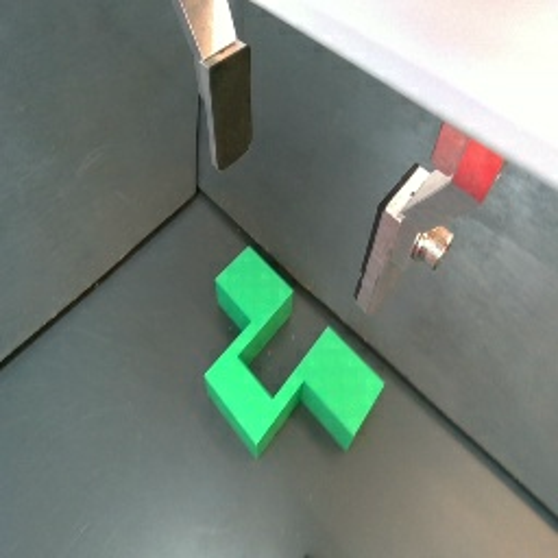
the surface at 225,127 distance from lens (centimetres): 16.6
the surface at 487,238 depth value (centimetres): 27.9
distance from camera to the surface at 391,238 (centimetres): 11.3
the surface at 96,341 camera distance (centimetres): 32.1
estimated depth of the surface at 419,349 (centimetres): 30.2
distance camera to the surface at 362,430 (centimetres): 29.2
